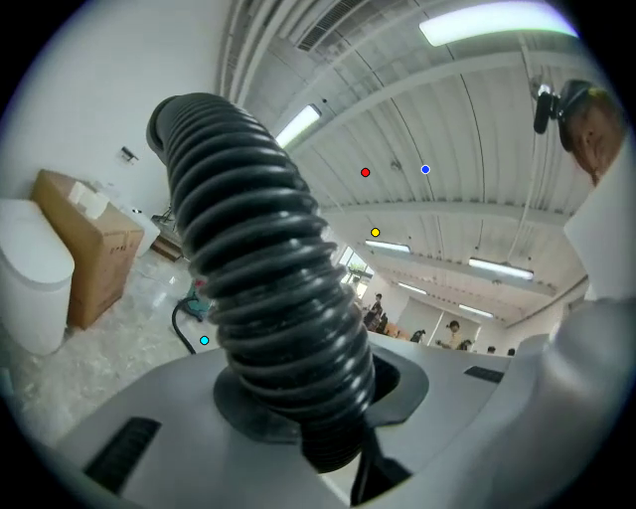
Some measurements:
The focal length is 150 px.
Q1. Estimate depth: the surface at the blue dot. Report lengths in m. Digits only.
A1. 1.51

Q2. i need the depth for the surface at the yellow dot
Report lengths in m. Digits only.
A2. 3.75

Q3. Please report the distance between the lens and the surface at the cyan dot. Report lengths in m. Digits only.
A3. 1.10

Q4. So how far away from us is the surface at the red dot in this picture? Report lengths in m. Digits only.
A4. 2.18

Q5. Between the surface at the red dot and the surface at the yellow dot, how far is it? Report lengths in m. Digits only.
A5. 1.87

